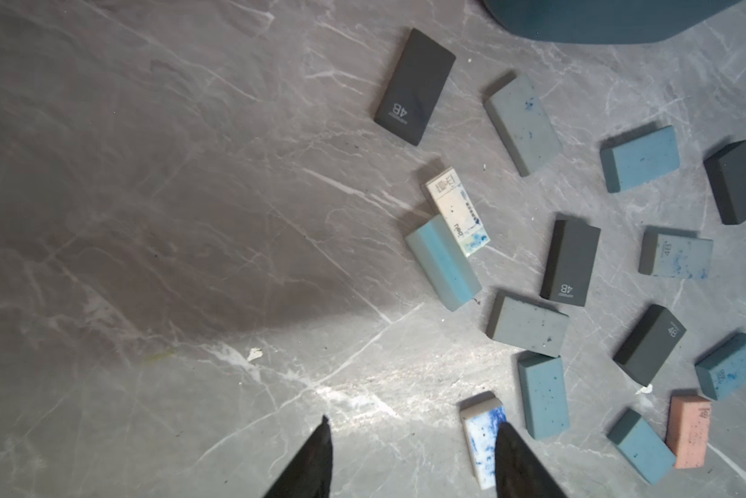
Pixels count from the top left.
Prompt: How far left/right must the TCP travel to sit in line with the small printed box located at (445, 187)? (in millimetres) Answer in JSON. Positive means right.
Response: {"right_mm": 15}

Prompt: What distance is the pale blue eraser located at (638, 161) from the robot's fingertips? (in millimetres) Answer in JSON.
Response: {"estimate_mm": 189}

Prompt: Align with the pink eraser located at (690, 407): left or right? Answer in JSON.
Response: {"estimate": "right"}

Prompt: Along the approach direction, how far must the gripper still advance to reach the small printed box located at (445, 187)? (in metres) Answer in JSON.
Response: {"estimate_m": 0.093}

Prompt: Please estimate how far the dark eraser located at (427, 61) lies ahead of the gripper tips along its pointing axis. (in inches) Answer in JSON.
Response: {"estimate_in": 4.5}

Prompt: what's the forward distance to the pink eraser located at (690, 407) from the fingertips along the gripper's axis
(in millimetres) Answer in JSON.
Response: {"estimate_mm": 81}

